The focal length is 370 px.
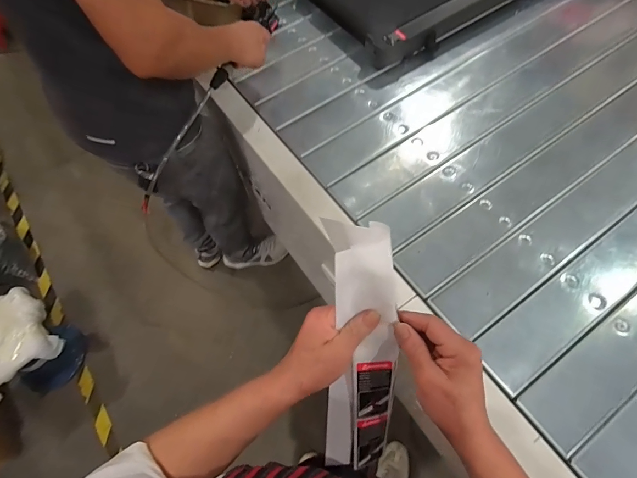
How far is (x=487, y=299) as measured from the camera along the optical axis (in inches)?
26.00

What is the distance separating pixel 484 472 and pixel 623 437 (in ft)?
1.366

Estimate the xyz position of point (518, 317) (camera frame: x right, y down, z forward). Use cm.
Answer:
(35.0, 13.7, 65.4)

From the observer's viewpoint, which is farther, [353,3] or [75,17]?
[353,3]

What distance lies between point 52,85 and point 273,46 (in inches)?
23.18

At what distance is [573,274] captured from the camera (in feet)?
2.212

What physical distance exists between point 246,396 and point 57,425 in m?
1.362

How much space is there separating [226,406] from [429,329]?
7.90 inches

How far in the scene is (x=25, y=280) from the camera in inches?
60.46

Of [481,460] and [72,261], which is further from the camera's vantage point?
[72,261]

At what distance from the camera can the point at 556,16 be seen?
3.345ft

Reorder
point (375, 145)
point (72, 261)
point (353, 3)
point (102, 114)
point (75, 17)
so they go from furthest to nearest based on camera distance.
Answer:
point (72, 261) > point (353, 3) > point (375, 145) > point (102, 114) > point (75, 17)

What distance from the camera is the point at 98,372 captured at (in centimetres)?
138.2

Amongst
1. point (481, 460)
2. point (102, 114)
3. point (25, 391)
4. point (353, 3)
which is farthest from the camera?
point (25, 391)

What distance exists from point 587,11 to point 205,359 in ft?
5.601

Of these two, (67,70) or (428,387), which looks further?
(67,70)

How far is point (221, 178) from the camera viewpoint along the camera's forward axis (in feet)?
3.097

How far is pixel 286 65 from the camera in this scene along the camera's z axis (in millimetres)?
1014

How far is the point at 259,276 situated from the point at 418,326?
1.291 meters

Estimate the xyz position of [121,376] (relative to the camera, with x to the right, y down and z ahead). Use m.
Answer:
(-0.728, 0.509, 1.385)

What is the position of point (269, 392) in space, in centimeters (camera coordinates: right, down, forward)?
(-4.4, 14.0, 34.1)

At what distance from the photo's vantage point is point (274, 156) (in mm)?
834

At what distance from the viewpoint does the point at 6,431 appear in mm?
1241
